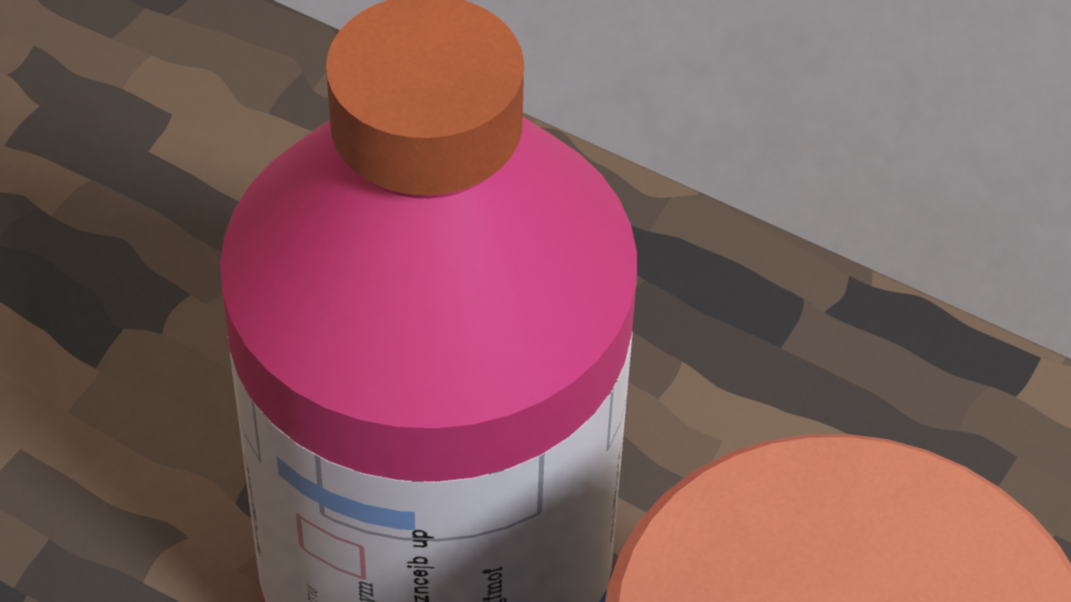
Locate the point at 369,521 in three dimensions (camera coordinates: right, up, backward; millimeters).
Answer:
(-28, -37, -402)

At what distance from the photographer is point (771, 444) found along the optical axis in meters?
0.36

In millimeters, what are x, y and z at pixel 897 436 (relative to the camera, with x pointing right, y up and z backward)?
(77, -29, -509)

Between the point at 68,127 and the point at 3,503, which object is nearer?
the point at 3,503

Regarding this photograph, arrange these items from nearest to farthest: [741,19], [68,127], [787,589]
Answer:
[787,589], [68,127], [741,19]

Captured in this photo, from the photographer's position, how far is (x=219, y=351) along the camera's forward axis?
0.52 metres

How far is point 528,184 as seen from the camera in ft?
1.24

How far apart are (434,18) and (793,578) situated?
102 mm

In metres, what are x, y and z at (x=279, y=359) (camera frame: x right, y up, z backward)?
(-0.041, -0.009, -0.383)

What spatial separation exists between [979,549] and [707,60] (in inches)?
58.59

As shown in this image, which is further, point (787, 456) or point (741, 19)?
point (741, 19)

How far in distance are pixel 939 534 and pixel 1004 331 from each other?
18.4cm

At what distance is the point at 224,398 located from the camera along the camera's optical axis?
0.51 meters

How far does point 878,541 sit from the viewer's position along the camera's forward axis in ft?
1.15

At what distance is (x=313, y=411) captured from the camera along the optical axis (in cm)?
38.3

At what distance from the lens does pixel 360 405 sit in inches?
14.90

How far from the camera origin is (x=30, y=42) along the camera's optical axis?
57.5 cm

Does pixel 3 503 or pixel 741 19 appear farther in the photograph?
pixel 741 19

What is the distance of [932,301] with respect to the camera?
53.2 centimetres

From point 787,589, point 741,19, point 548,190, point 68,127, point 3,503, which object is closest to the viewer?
point 787,589

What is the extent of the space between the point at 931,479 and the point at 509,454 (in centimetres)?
7.1

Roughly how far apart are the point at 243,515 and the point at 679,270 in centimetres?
11.4

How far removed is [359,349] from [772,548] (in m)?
0.07
